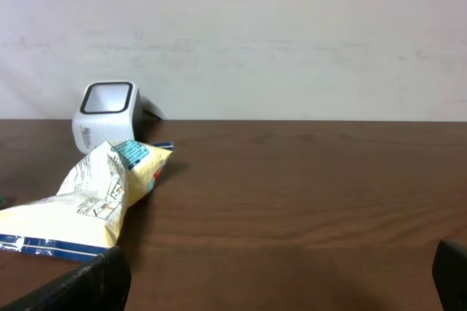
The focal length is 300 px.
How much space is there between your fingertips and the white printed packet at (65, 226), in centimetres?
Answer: ~25.8 centimetres
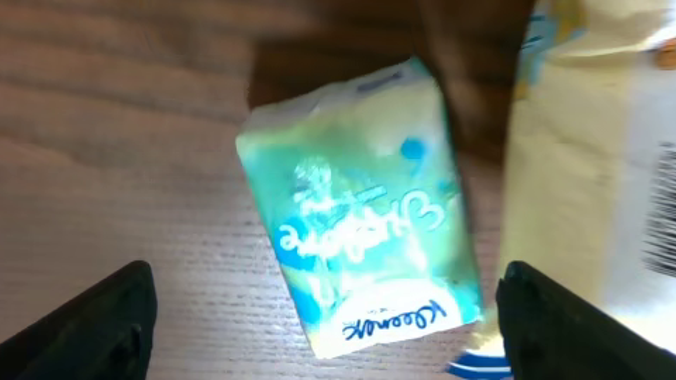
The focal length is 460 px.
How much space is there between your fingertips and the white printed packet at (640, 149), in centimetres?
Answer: ~7.3 centimetres
